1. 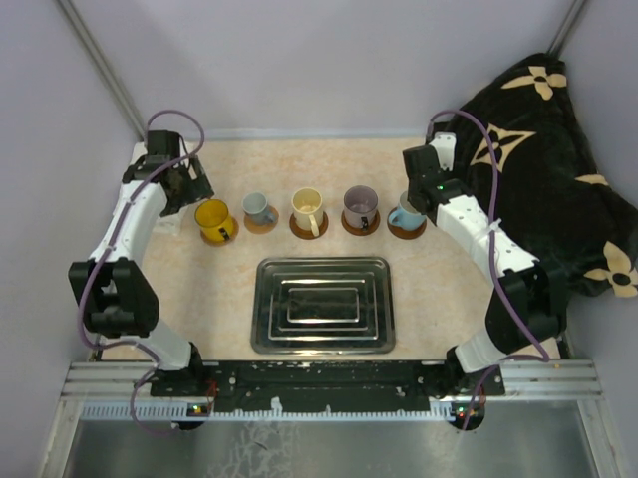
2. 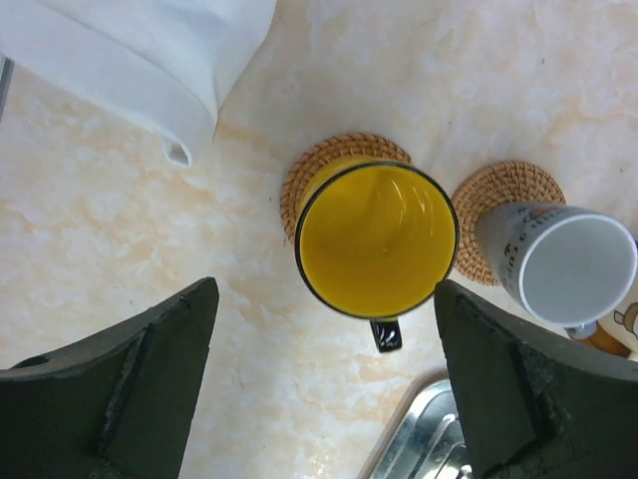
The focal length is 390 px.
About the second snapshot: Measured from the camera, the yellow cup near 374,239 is 0.292 m away.
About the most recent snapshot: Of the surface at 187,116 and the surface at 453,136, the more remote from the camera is the surface at 453,136.
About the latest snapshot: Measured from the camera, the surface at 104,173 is 0.276 m away.
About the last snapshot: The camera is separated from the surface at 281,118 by 0.275 m.
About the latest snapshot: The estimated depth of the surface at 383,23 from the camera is 0.264 m.
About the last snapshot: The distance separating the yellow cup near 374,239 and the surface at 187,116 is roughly 0.153 m.
